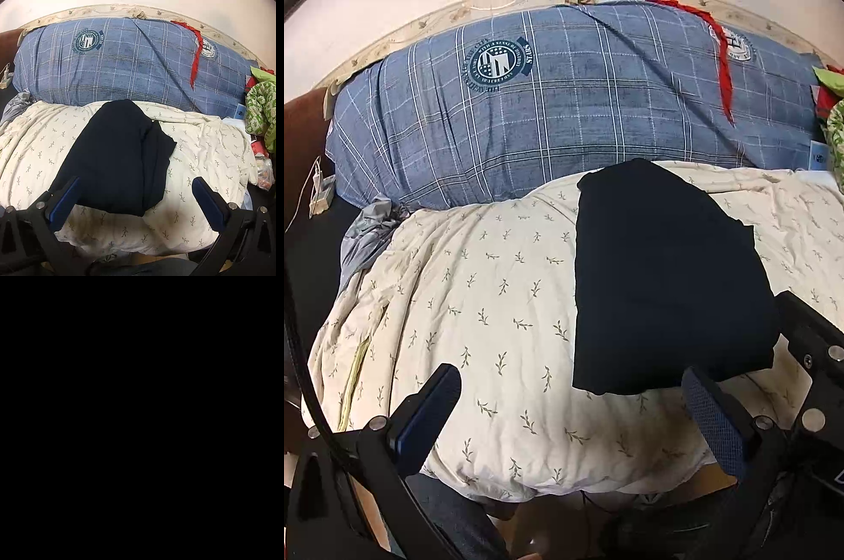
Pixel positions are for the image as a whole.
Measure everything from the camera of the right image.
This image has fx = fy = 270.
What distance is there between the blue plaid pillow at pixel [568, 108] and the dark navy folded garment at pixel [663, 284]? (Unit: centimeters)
roughly 44.5 centimeters
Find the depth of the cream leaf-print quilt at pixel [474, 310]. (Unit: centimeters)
roughly 33.1 centimeters
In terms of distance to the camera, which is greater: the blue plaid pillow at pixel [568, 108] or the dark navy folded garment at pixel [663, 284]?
the blue plaid pillow
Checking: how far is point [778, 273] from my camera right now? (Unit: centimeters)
roughly 29.6 centimeters
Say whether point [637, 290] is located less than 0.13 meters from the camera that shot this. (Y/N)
N
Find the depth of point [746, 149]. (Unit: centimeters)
roughly 46.9 centimeters
